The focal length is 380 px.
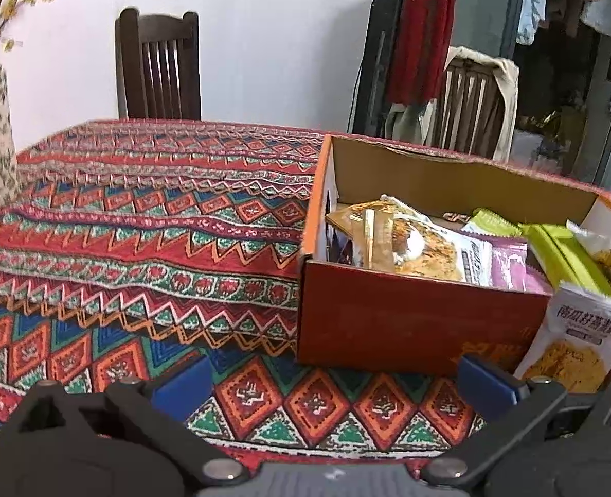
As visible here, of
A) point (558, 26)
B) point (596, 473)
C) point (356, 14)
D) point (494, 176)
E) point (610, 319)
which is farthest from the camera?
point (558, 26)

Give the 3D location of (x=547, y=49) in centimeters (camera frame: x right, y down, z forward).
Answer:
(222.4, -191.4, 273.0)

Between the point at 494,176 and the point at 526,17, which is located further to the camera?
the point at 526,17

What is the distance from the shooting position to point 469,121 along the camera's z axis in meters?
1.492

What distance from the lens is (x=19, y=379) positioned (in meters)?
0.167

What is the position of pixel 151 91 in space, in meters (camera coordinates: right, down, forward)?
(-0.378, -0.379, 0.827)

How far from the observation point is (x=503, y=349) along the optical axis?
0.610ft

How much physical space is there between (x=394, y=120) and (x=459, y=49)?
1.412 feet

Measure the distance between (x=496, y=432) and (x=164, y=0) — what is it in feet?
3.634

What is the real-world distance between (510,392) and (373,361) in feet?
0.379

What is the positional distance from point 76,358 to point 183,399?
0.128 meters

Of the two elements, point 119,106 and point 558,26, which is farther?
point 558,26

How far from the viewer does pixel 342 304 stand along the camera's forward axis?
17.9 centimetres

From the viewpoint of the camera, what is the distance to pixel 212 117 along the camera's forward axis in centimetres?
143.4

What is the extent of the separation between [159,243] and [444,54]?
55.72 inches

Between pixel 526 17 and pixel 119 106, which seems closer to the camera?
pixel 119 106

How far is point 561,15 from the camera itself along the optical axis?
2226mm

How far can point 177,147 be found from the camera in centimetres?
51.3

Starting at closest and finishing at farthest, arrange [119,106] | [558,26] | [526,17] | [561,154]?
[119,106]
[526,17]
[558,26]
[561,154]

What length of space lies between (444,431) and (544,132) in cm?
404.3

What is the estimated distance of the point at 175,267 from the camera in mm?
273

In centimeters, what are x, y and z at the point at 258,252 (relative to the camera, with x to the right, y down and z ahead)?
(-3.7, 0.3, 30.2)

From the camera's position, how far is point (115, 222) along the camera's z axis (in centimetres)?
32.3
